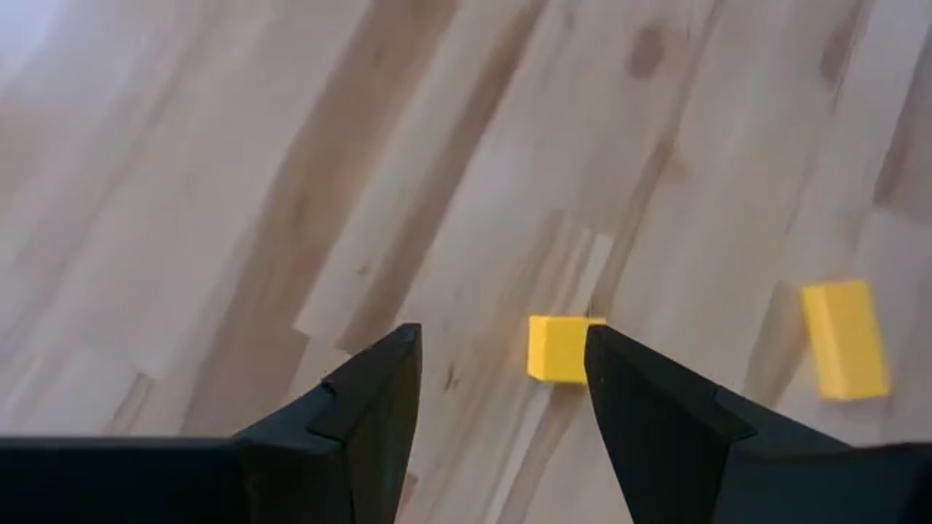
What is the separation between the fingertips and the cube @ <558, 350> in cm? 12.6 cm.
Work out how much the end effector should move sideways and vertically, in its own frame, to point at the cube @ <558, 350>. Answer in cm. 3.3 cm right, 6.1 cm down.
